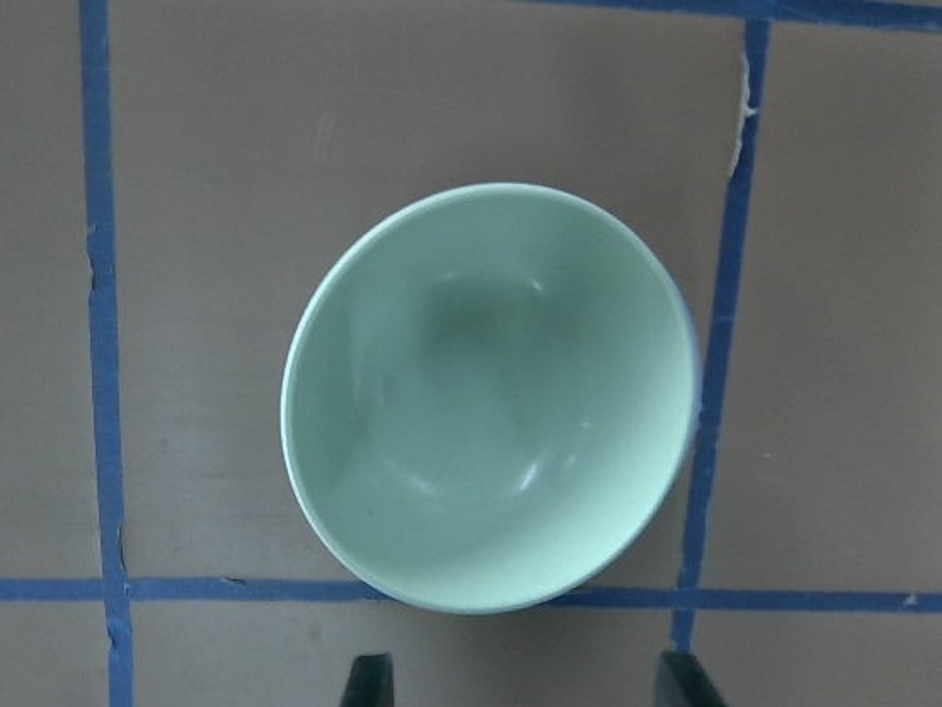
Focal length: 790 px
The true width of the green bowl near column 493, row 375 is 13.4 centimetres.
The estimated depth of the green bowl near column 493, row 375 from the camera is 30.6 centimetres.
